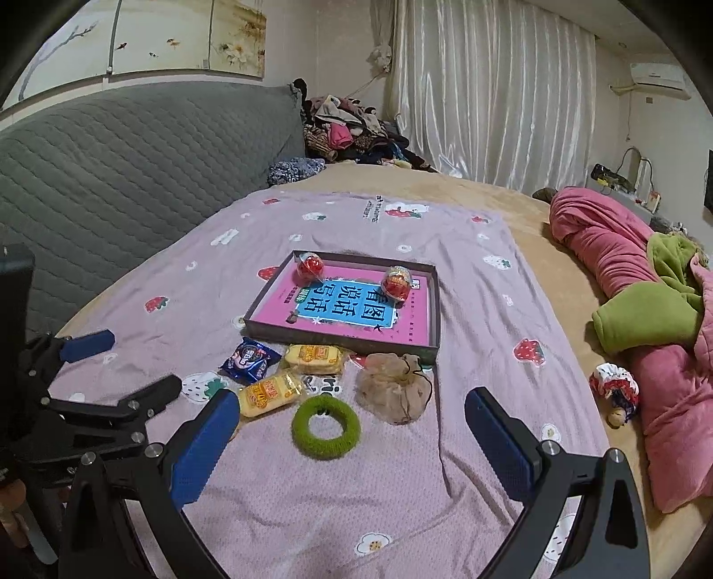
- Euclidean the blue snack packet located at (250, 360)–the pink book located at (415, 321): 268 millimeters
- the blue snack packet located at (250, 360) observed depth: 355 millimeters
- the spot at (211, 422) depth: 83 millimeters
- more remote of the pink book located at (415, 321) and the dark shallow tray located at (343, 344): the pink book
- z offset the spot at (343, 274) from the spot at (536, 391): 234 millimeters
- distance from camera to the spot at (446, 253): 613 millimeters
